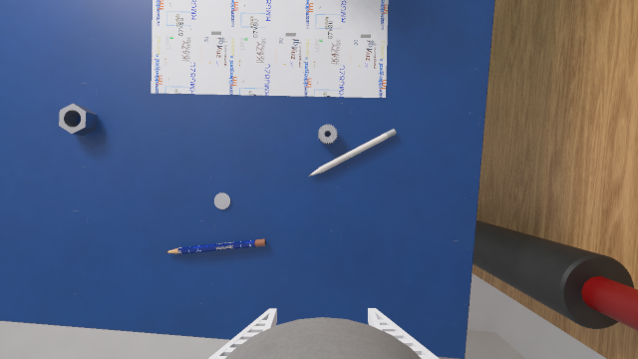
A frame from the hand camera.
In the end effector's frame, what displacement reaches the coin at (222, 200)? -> Left by 4.9 inches; up by 1.1 inches; forward by 8.3 inches.
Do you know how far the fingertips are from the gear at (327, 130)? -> Approx. 9.2 inches.
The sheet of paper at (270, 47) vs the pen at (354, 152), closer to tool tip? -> The pen.
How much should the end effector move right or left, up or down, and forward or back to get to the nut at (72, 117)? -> Left by 12.2 inches; up by 5.2 inches; forward by 8.3 inches.
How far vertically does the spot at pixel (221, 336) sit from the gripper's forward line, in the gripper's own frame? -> Down by 5.7 inches.
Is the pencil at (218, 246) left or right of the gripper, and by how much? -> Left by 5.0 inches.
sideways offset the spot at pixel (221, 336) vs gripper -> Left by 5.0 inches.
